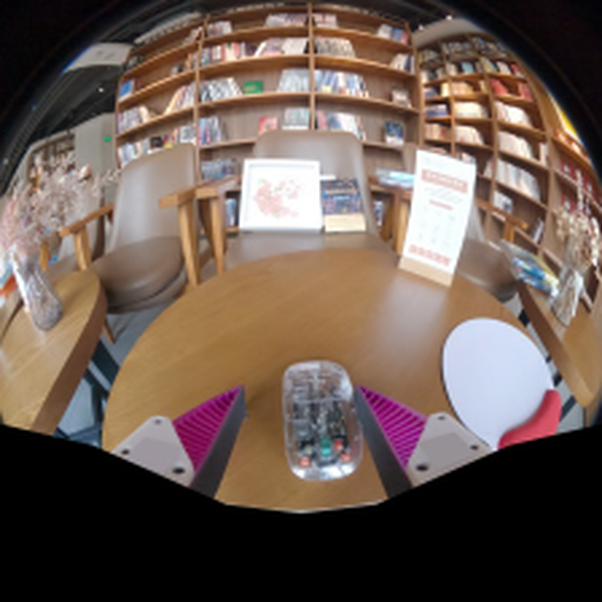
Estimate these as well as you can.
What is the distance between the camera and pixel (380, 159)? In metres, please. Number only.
1.751
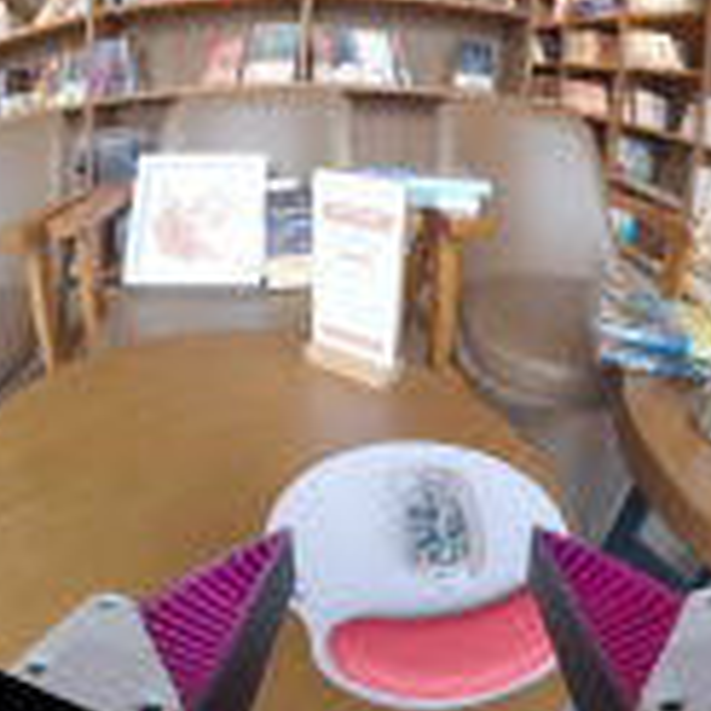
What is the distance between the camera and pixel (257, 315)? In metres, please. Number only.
0.915
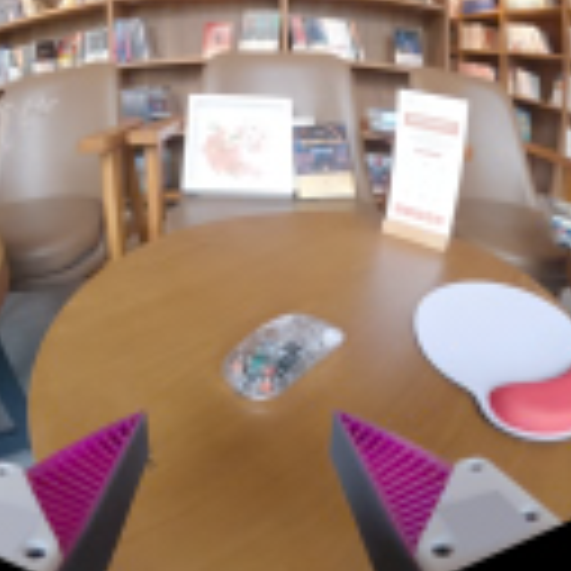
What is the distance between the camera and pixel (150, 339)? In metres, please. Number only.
0.354
